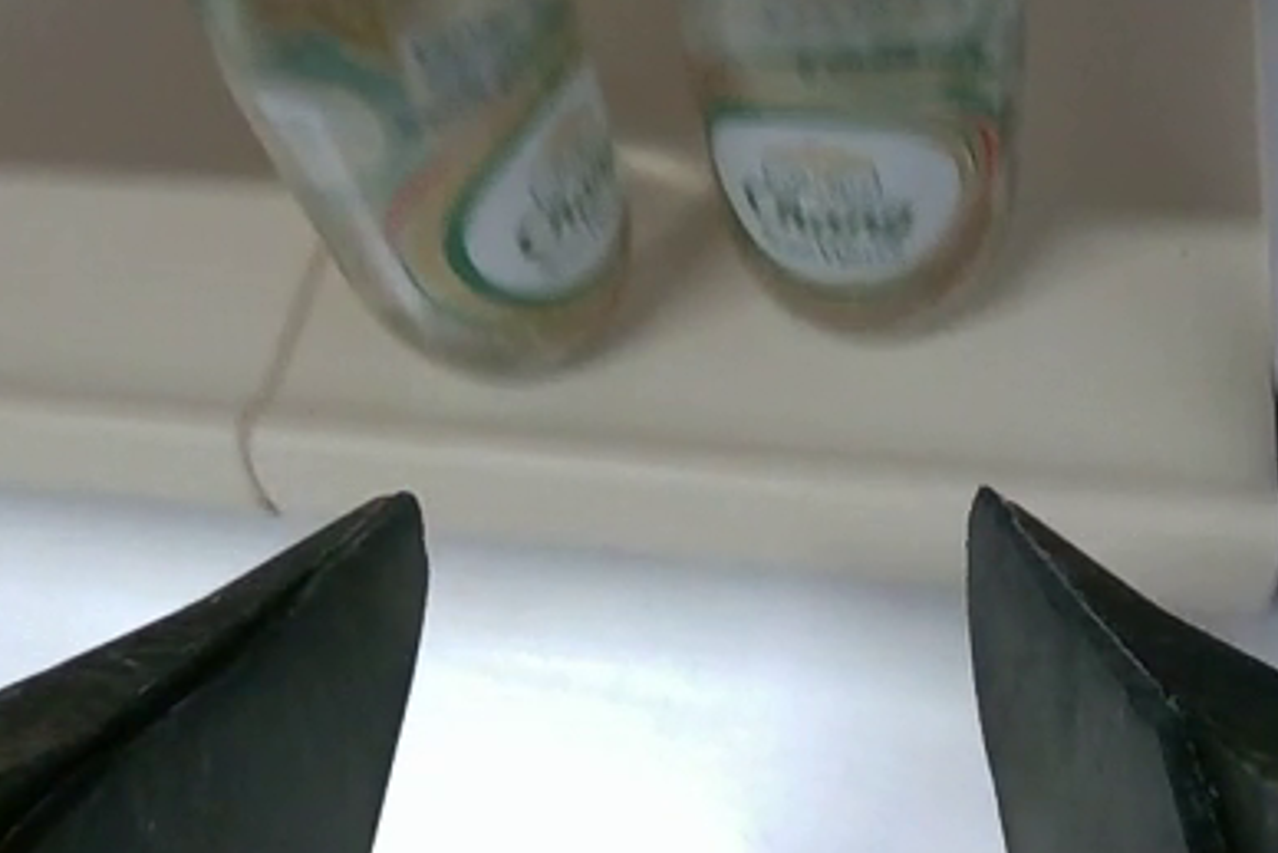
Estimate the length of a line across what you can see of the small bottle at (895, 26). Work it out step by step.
True span ≈ 5.9 cm
Opposite edges: (686, 26), (1019, 26)
Span in the image = 1019 - 686 = 333 px
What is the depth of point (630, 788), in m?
0.273
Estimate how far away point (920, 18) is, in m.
0.216
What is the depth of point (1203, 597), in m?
0.267
